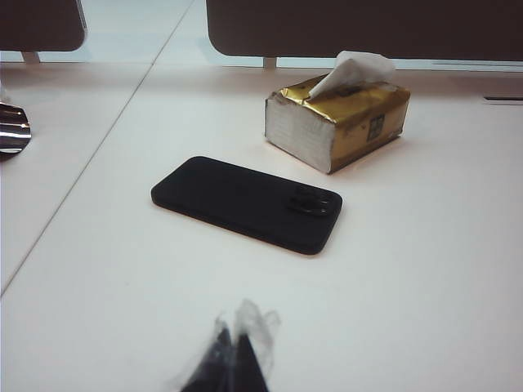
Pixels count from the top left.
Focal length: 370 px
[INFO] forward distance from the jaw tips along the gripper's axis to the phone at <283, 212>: 20.2 cm
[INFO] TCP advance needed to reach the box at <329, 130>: 27.4 cm
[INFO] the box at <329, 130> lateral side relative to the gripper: Right
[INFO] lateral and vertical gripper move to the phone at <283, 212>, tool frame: Right: 2.0 cm, then down: 8.3 cm
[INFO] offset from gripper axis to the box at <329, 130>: Right: 6.5 cm, then down: 3.6 cm
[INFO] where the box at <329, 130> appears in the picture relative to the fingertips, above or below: Above
